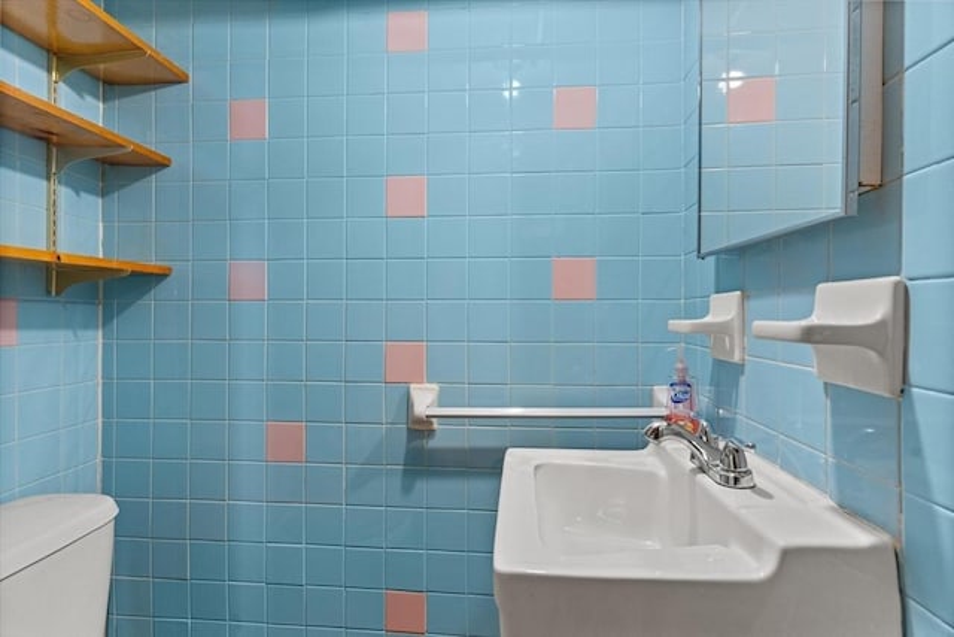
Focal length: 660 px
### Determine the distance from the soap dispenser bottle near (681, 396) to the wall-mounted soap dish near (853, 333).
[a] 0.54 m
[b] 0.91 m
a

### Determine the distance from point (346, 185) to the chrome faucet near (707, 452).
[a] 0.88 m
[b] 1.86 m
a

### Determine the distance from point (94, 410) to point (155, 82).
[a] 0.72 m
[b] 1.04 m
a

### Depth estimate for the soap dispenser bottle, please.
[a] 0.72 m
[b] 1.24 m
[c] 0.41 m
b

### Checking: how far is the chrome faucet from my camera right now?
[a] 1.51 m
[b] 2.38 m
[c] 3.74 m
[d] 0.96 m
d

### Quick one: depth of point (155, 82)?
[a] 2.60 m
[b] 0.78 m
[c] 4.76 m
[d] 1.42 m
d

